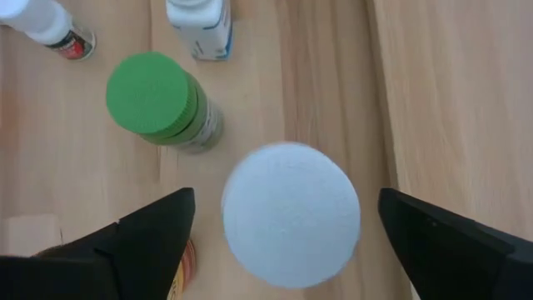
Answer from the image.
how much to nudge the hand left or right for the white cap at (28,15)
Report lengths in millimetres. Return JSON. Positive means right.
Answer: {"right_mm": -170}
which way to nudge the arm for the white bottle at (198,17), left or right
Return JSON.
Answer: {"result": "left"}
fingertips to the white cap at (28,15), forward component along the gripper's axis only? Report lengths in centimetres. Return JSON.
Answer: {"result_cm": 10.4}
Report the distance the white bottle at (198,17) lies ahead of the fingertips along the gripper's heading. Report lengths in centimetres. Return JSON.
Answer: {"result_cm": 9.9}
